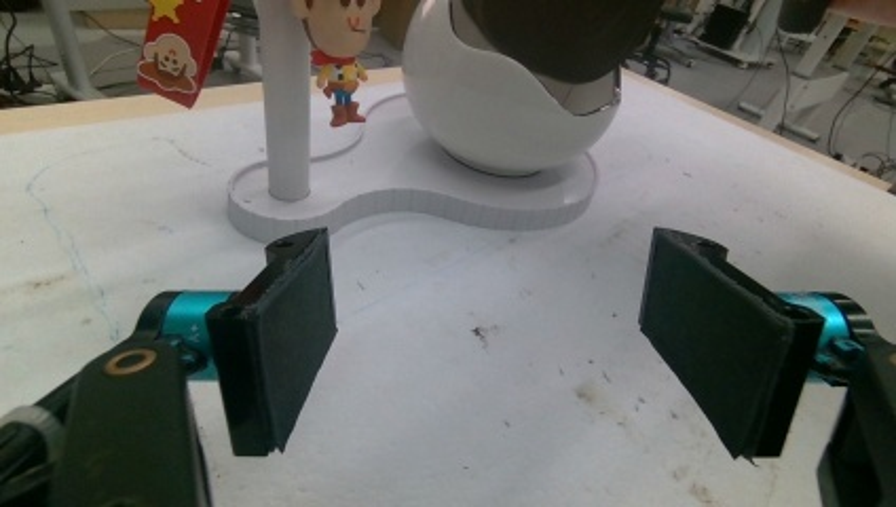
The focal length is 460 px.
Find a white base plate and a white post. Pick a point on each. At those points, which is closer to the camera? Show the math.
White base plate: at (383, 172), depth ≈ 26.8 cm
White post: at (284, 39), depth ≈ 18.4 cm
Compare the depths: 18.4 < 26.8
Closer: white post
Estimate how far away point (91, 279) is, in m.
0.18
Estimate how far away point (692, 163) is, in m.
0.41
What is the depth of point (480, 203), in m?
0.26
